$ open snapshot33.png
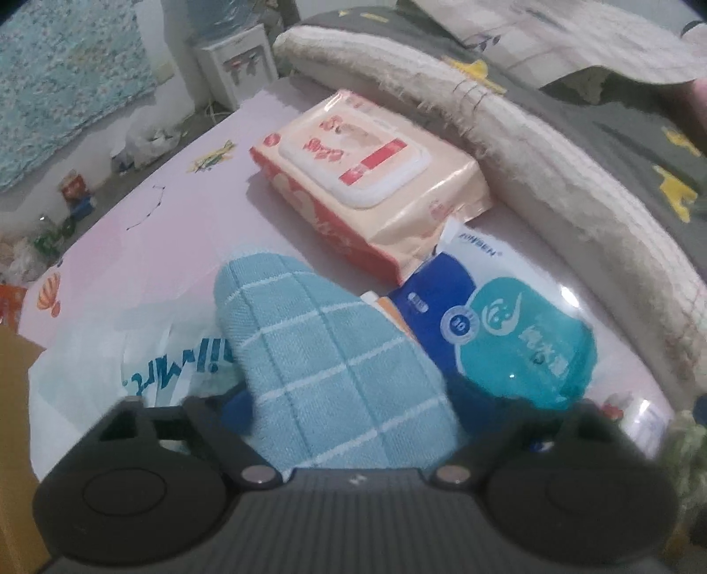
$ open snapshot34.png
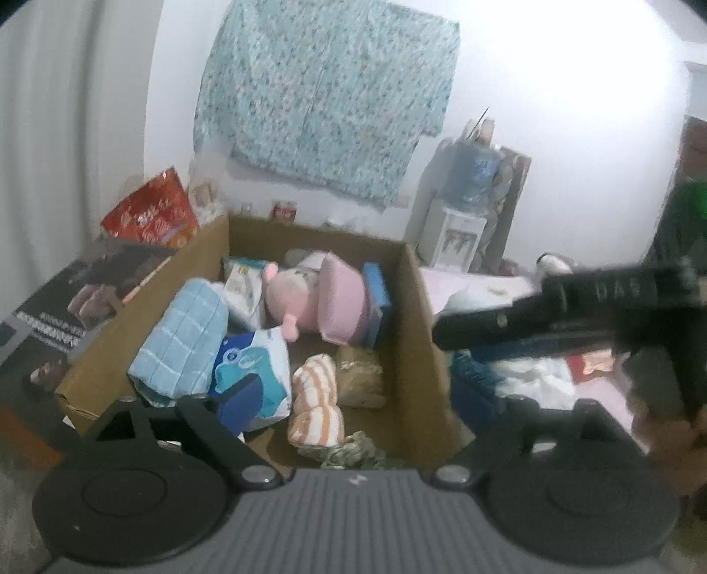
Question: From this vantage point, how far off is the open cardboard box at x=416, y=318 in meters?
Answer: Around 0.358 metres.

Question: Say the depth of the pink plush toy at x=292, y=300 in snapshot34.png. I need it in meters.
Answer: Around 0.425 metres.

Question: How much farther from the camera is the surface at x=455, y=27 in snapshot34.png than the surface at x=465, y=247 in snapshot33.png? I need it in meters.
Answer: 1.117 metres.

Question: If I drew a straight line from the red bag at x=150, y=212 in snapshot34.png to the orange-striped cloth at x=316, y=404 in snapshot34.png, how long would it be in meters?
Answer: Around 1.271 metres.

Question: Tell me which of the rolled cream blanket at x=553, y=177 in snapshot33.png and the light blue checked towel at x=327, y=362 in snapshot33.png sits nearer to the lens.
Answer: The light blue checked towel.

